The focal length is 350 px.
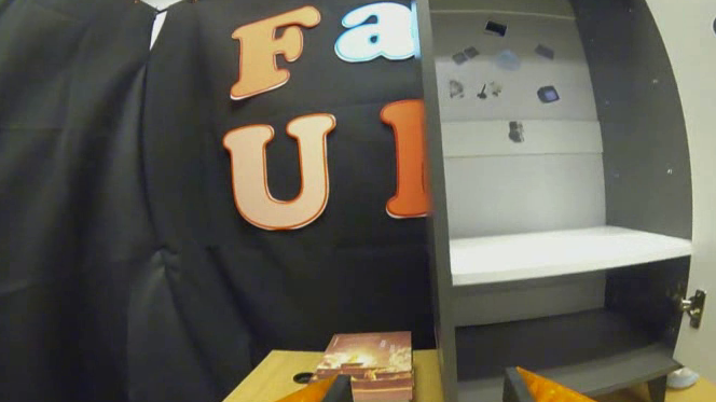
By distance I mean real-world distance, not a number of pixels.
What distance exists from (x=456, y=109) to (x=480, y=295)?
42.6 cm

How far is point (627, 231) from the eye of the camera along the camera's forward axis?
0.476 metres

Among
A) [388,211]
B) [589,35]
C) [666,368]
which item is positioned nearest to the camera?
[666,368]

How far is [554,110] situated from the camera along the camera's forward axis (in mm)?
616

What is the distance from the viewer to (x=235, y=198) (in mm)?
941

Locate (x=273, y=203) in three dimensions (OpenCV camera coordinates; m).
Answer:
(-0.230, 0.004, 0.915)

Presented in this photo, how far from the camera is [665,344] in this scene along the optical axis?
32.8 centimetres

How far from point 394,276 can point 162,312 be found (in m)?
0.702

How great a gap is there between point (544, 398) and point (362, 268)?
0.776 meters

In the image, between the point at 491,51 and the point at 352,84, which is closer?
the point at 491,51

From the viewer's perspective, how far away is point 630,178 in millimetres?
486

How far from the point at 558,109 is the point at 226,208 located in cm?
90.0

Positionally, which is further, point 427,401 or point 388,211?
point 388,211

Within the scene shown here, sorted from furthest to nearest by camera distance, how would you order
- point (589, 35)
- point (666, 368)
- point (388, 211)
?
point (388, 211), point (589, 35), point (666, 368)

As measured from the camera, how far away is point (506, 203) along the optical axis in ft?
2.076

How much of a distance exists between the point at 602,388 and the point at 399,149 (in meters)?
0.717

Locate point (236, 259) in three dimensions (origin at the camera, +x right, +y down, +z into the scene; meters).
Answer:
(-0.359, 0.184, 0.952)

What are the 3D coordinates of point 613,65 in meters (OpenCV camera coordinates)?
(0.472, -0.318, 0.484)

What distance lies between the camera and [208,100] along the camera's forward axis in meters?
0.961

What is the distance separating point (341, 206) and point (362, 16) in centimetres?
64.3

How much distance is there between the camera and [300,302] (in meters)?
0.897

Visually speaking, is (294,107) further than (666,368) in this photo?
Yes

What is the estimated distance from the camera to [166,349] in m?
0.824
